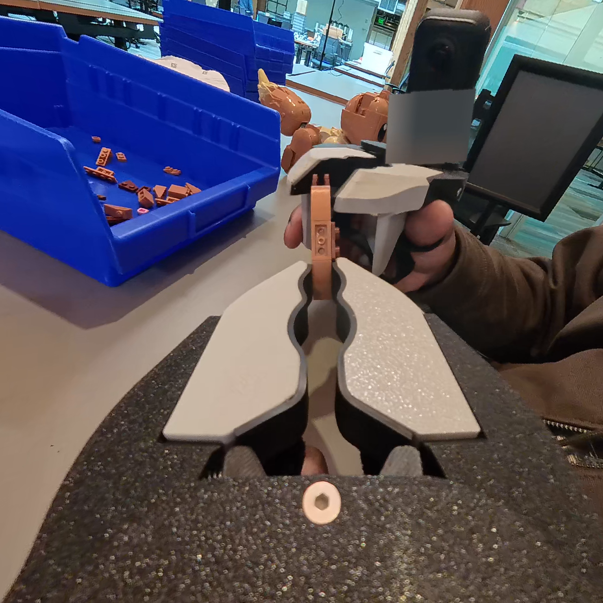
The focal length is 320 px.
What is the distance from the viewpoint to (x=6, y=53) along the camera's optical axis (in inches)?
12.70

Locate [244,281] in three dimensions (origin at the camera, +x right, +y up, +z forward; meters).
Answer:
(-0.046, 0.018, 0.267)

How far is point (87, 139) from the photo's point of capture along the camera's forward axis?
0.39 m

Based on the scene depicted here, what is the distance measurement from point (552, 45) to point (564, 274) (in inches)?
178.10

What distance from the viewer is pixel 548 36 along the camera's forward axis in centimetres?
313.9

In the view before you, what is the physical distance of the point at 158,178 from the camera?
36.2 centimetres

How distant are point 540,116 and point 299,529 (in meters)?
0.96

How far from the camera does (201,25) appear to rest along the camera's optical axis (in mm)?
791

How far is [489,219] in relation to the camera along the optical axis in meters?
1.25

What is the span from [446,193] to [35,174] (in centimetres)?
22.6

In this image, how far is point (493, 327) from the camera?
0.31 meters

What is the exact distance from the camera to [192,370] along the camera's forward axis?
81 millimetres

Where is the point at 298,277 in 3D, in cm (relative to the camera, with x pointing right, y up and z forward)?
(0.0, 0.9, 11.3)

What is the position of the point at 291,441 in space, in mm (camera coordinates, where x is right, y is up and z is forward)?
(-2, -33, 78)

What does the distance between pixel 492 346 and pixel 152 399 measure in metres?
0.35

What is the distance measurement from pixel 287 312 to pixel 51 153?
0.509ft

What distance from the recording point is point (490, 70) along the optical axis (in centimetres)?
385.5

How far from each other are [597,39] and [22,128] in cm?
443.9
